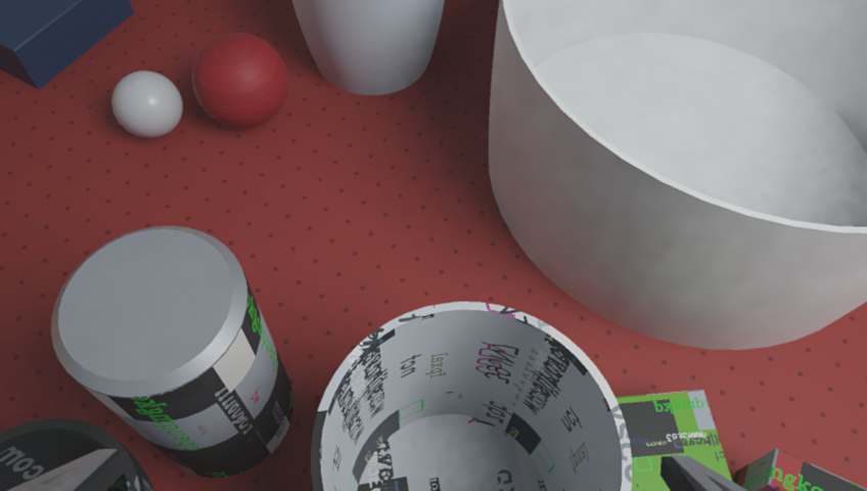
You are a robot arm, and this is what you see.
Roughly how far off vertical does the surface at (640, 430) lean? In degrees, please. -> about 90°
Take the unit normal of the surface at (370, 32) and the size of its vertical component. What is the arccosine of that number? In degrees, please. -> about 86°
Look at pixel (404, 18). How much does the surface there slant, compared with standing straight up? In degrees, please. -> about 3°
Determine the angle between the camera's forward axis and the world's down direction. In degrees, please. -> about 32°
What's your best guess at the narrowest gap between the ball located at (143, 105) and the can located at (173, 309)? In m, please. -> about 0.145 meters
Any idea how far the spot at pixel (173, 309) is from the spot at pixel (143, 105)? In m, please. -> about 0.210 meters
